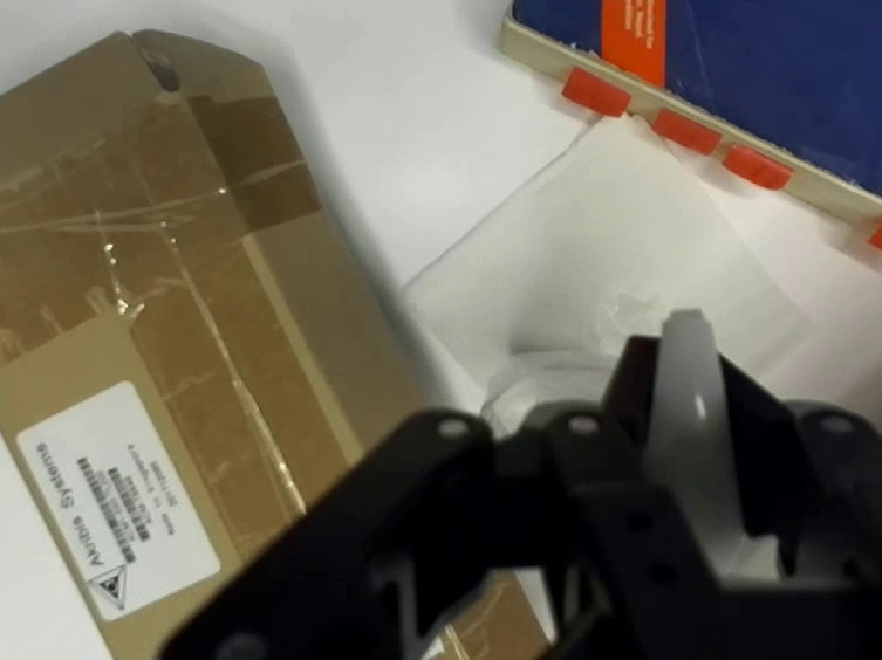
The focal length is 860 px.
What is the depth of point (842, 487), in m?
0.104
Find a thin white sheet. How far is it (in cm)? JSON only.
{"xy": [595, 232], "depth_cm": 36.2}
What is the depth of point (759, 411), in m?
0.132
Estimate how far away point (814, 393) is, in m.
0.367
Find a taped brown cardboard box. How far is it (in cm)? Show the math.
Location: (134, 268)
Endpoints: (4, 436), (354, 262)
Size in the image = √((354 − 4)² + (436 − 262)²) = 391 px
Real size ≈ 13.9 cm
Distance = focal length × real size ÷ size in the image = 860 × 13.9 ÷ 391 = 30.6 cm
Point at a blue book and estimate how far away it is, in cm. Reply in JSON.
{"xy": [836, 59], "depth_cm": 32.2}
